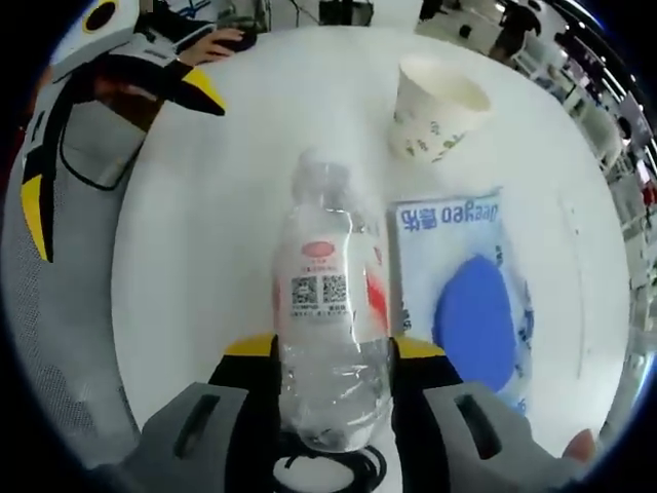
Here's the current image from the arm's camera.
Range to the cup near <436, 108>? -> It's roughly 10.4 centimetres from the lens.
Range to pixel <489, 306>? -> It's roughly 12.6 centimetres from the lens.
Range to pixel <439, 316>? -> It's roughly 12.7 centimetres from the lens.
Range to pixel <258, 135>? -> It's roughly 18.1 centimetres from the lens.
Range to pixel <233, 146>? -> It's roughly 17.7 centimetres from the lens.
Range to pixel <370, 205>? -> It's roughly 16.0 centimetres from the lens.
